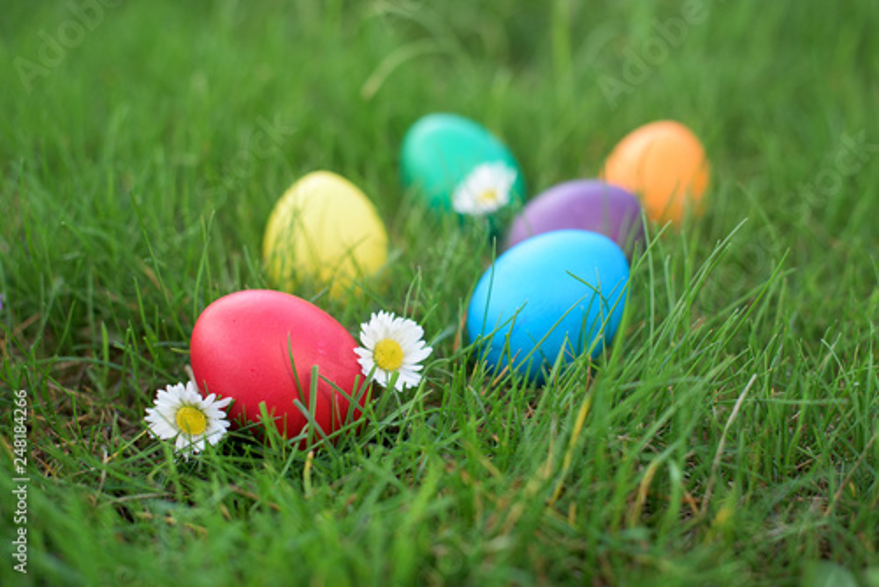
Guess how far the yellow easter egg near (x=324, y=236) is from the lens.
Answer: 16.0 inches
Guess how far the easter egg near (x=278, y=361) is from the lens.
Answer: 13.0 inches
Guess how far the orange easter egg near (x=661, y=169) is from the lens.
Answer: 18.2 inches
